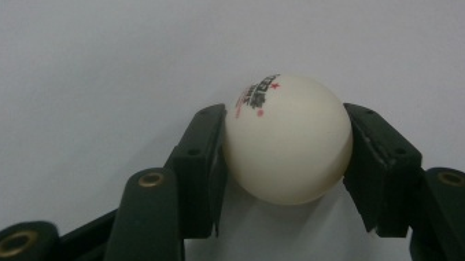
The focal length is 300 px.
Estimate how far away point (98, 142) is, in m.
0.109
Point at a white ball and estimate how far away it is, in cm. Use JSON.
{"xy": [288, 128], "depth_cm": 6.6}
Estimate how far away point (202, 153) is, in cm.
7.0
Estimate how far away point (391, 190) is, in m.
0.068
